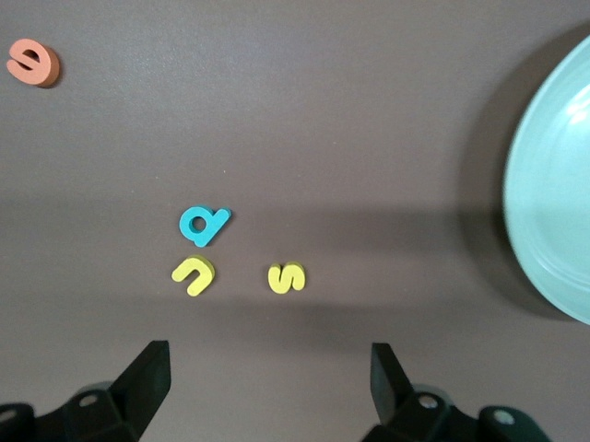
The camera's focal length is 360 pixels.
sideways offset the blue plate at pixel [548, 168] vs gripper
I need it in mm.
Right: 170mm.
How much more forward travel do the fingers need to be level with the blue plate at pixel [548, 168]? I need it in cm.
Roughly 6.8cm.
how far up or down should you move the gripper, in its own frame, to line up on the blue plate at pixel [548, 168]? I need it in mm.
Up: 87mm.
